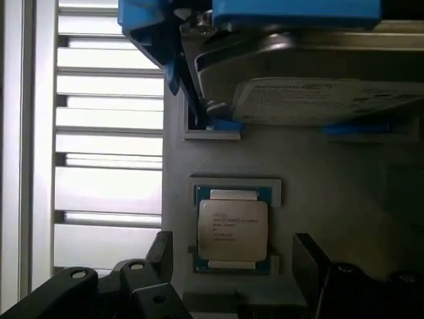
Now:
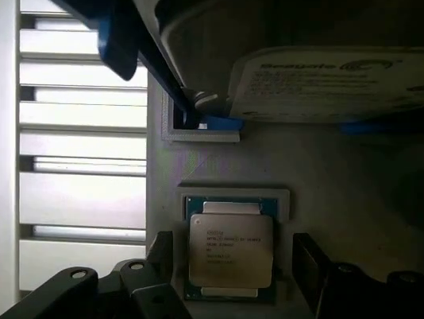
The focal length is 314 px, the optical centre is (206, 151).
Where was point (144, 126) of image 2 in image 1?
[161, 127]
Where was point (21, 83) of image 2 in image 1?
[58, 92]
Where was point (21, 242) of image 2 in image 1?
[55, 225]
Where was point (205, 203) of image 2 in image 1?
[212, 191]
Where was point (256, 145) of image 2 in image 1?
[253, 144]
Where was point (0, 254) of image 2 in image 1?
[37, 236]
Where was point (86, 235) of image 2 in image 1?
[110, 219]
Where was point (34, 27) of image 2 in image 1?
[68, 45]
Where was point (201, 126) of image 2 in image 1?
[208, 127]
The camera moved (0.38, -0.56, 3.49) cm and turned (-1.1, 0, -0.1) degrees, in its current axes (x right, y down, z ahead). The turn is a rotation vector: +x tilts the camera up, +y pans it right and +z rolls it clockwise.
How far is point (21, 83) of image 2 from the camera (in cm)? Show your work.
Match in image 1: (58, 92)
Lens distortion: small
With the camera's turn undone = (58, 92) rotated by (1.1, 0, 0.1) degrees = (58, 85)
Disparity in x = 58 - 21 = 37 px
Pixels from centre = 58 - 206 = -148 px
Depth = (focal length × move right - pixels from centre × move ahead) / disparity = (314 × 0.38 - (-148) × 3.49) / 37 = (119.32 - (-516.52)) / 37 = 635.84 / 37 = 17.2 cm
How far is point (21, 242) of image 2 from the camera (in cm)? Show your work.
Match in image 1: (55, 225)
Lens distortion: small
With the camera's turn undone = (55, 225) rotated by (1.1, 0, 0.1) degrees = (56, 218)
Disparity in x = 56 - 21 = 35 px
Pixels from centre = 56 - 206 = -150 px
Depth = (focal length × move right - pixels from centre × move ahead) / disparity = (314 × 0.38 - (-150) × 3.49) / 35 = (119.32 - (-523.5)) / 35 = 642.82 / 35 = 18.4 cm
